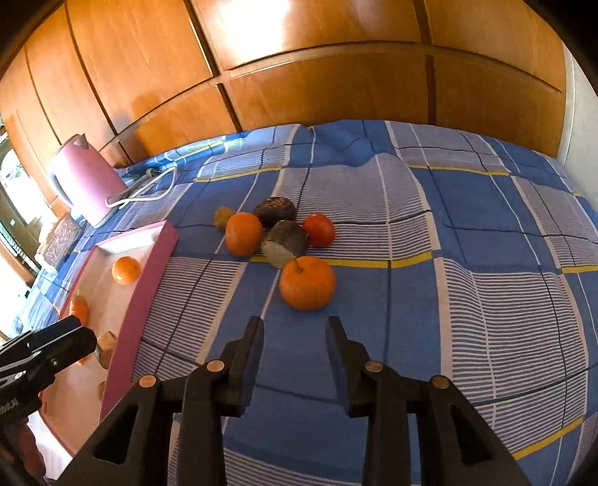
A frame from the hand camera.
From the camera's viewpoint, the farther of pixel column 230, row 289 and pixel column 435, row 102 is pixel column 435, row 102.
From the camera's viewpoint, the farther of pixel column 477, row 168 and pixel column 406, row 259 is pixel column 477, row 168.
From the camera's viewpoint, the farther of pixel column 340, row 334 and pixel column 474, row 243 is pixel column 474, row 243.
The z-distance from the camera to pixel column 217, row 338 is 165 mm.
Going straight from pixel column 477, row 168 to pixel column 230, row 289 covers 334 mm.
